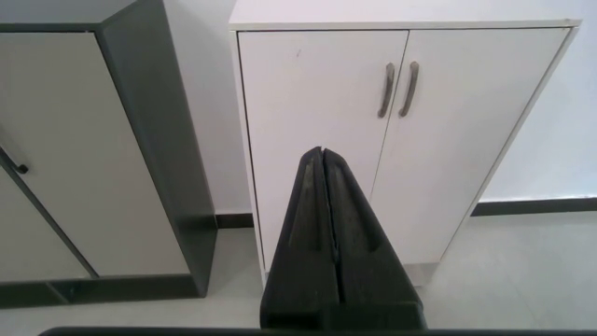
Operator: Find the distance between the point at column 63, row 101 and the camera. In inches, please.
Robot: 18.9 in
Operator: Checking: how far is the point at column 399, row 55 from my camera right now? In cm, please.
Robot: 45.4 cm
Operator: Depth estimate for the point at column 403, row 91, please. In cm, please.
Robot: 49.3 cm
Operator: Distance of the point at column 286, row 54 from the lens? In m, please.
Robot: 0.444 m
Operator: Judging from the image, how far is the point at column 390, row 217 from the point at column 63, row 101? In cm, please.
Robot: 64.9 cm
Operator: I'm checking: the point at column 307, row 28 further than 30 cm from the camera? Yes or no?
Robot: yes
